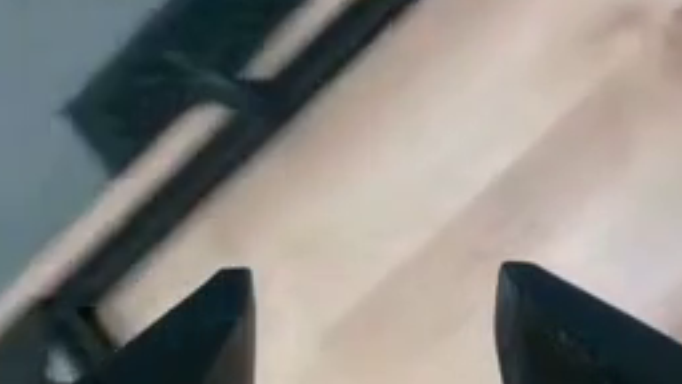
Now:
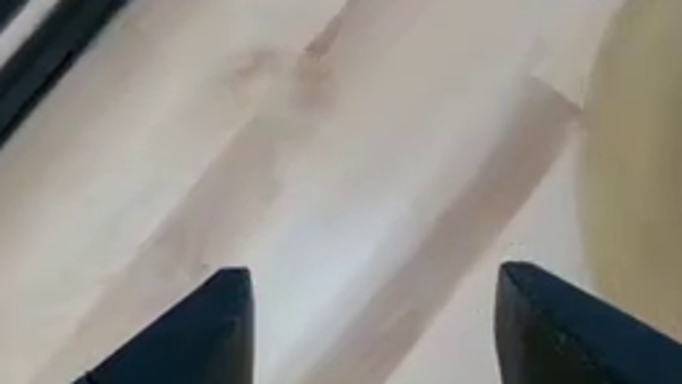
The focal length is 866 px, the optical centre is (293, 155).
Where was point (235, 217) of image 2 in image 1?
[579, 180]
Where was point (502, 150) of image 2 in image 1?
out of view
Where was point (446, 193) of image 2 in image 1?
out of view
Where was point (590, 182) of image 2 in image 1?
out of view
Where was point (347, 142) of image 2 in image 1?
out of view
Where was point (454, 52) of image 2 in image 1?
out of view
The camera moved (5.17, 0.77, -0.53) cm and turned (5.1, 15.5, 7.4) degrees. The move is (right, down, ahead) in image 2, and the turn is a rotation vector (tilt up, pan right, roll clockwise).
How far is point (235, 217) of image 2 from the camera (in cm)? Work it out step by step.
Match in image 1: (579, 180)
Lens distortion: small
With the camera's turn undone = (579, 180) rotated by (-5.1, -15.5, -7.4) degrees = (342, 234)
Disparity in x = 342 - 235 = 107 px
Pixels from centre = 342 - 293 = 49 px
Depth = (focal length * move right - pixels from centre * move ahead) / disparity = (866 * 5.17 - 49 * (-0.53)) / 107 = (4477.22 - (-25.97)) / 107 = 4503.19 / 107 = 42.1 cm
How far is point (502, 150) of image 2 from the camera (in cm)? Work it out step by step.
Match in image 1: out of view, so can't triangulate
Estimated depth: about 41.4 cm
